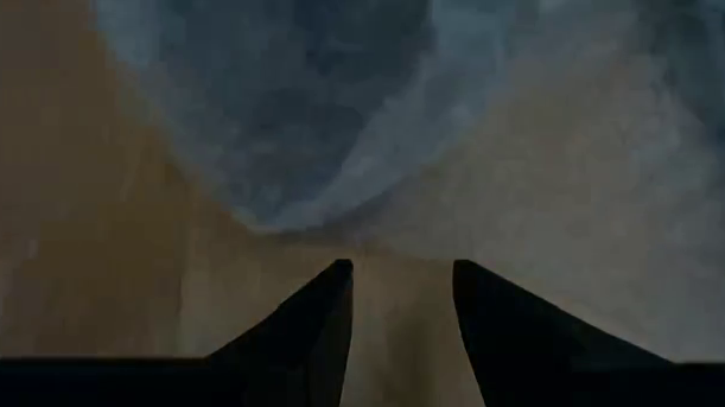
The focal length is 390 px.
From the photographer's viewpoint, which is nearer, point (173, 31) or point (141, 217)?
point (141, 217)

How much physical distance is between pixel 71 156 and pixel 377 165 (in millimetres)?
103

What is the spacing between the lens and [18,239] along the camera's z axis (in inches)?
4.38

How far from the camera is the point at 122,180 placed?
12.6cm

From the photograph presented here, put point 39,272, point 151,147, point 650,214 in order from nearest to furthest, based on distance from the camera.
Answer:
point 39,272 < point 151,147 < point 650,214

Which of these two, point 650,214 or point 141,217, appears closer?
point 141,217

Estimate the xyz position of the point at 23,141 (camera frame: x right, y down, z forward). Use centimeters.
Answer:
(-11.2, -2.0, 12.6)

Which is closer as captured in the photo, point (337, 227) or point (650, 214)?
point (337, 227)

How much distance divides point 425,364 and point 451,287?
0.03 meters

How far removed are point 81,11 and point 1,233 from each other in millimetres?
100

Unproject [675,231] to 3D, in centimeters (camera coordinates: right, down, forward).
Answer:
(13.3, 1.2, 16.0)

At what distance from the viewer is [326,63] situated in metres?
0.16

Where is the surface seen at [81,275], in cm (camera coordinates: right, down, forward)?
(-8.1, 2.1, 11.0)

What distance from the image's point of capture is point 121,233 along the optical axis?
0.386ft

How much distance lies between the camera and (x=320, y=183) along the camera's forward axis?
0.448 feet

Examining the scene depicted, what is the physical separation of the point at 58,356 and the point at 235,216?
0.06 meters

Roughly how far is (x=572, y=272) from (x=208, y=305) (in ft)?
0.42

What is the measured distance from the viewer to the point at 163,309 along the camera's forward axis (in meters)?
0.11

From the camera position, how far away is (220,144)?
0.14 metres

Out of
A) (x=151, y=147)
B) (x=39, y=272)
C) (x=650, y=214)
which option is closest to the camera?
(x=39, y=272)

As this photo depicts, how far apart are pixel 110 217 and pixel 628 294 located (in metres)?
0.18

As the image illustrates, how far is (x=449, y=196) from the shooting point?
143 mm

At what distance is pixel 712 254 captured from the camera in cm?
15.8
